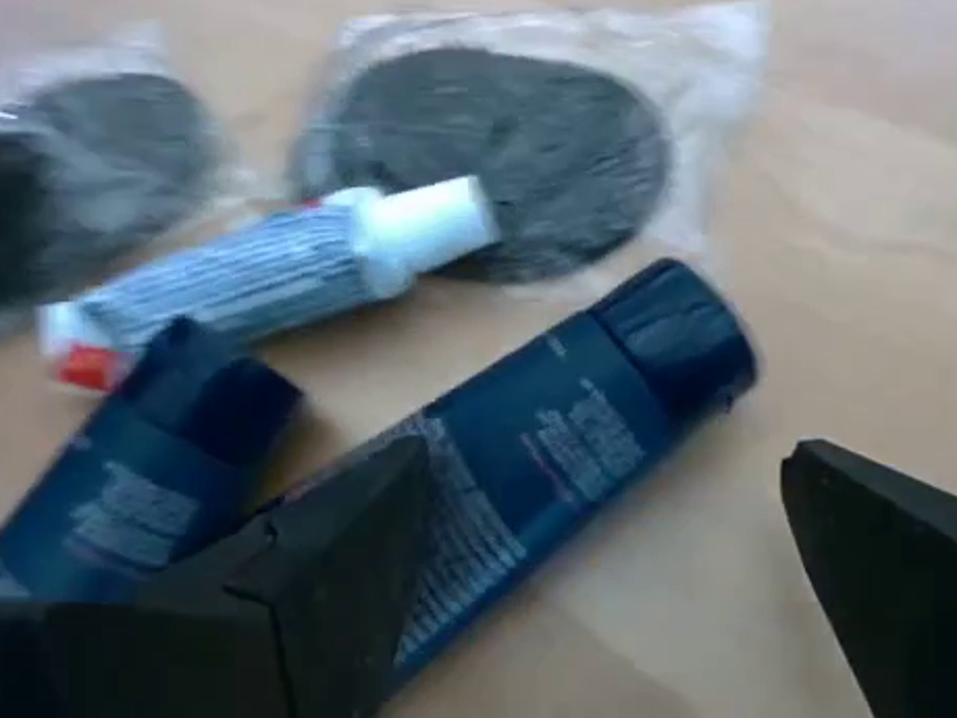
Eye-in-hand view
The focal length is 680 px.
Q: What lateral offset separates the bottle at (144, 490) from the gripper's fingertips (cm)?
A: Should be 7.8 cm left.
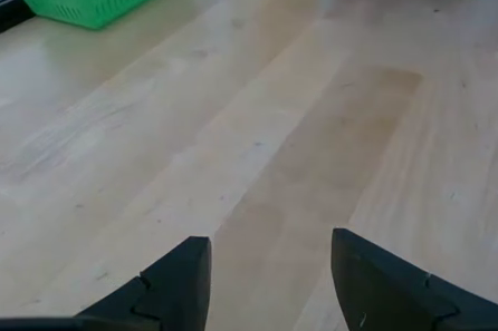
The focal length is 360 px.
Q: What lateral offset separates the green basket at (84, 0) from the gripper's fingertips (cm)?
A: Should be 12.9 cm left.
